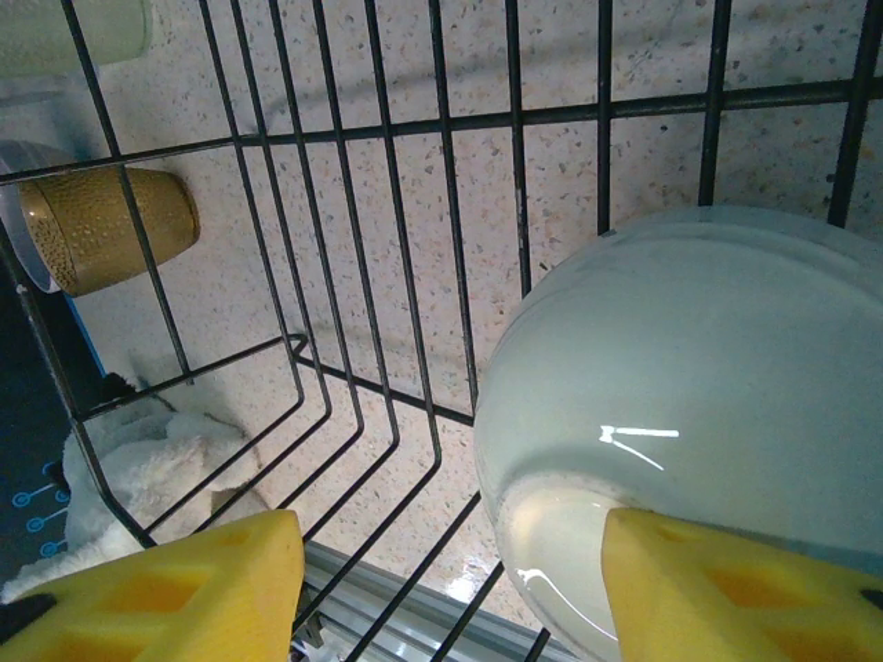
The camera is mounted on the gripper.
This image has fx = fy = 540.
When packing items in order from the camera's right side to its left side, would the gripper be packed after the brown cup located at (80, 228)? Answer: No
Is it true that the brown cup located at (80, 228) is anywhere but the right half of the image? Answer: Yes
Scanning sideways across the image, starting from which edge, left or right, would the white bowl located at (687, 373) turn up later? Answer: Left
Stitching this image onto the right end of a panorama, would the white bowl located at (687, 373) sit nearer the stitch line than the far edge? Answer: No
